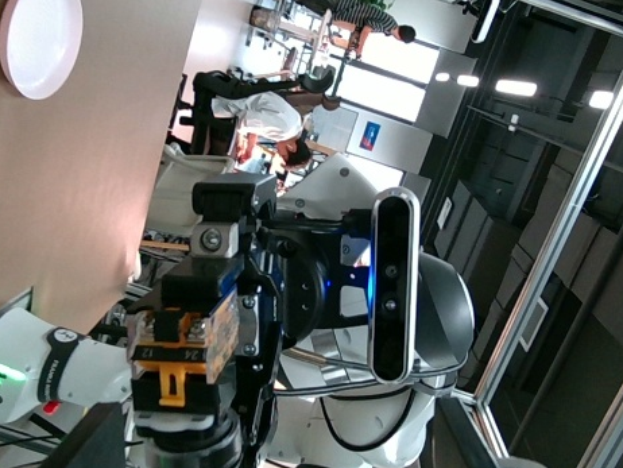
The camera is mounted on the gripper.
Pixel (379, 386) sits 23.7 inches from the camera.
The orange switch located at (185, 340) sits 7.1 inches from the camera.
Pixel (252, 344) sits 9.2 inches from the camera.
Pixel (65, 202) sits 41.2 inches from the camera.
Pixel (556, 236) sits 57.4 inches from the camera.
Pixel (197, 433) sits 7.5 inches from the camera.
